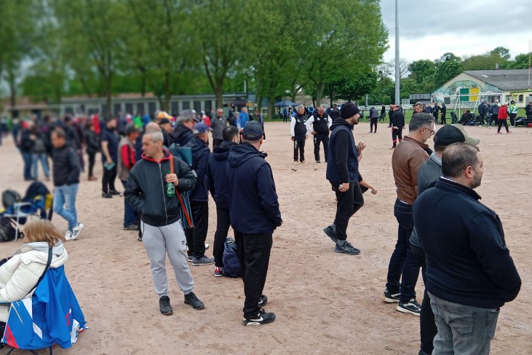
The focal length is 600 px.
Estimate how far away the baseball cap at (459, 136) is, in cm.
410.0
